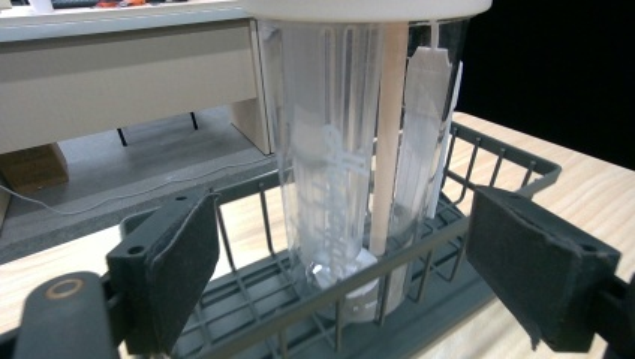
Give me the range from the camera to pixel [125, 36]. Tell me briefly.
I'd say 116.1 centimeters.
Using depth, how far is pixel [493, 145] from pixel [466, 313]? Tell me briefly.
11.7 centimeters or so.
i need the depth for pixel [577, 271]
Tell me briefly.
Roughly 6.3 centimeters from the viewpoint.
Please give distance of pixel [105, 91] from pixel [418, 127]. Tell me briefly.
Around 142.0 centimeters, point to point.
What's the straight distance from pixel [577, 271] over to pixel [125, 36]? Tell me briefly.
Roughly 143.0 centimeters in a straight line.
